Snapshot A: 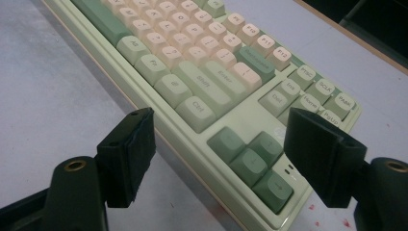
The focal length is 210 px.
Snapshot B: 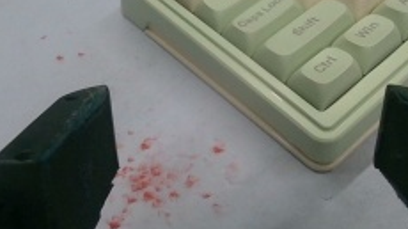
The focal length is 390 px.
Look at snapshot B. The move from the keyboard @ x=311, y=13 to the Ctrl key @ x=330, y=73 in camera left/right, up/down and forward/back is 0.3 centimeters right, 2.7 centimeters down and 1.7 centimeters back.
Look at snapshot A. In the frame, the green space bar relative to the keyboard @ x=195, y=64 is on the left.
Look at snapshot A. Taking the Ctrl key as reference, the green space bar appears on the left side in the photo.
